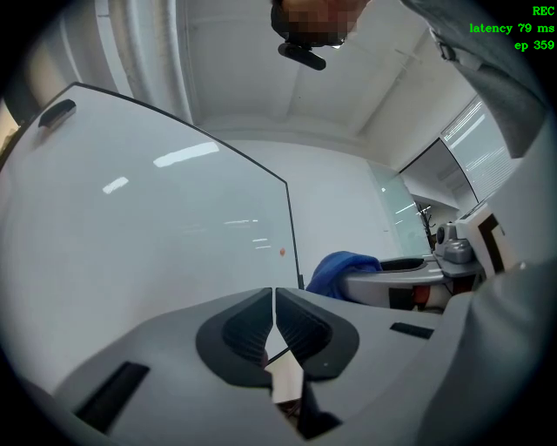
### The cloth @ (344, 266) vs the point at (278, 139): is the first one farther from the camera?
No

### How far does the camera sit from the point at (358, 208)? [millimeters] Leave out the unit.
1200

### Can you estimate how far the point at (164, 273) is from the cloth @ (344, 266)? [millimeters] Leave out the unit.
367

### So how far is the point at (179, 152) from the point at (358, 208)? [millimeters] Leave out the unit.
1422

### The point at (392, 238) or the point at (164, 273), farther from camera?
point at (392, 238)

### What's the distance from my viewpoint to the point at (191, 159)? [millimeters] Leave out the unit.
371

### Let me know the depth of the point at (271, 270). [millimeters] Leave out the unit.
520

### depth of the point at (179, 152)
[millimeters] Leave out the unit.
340

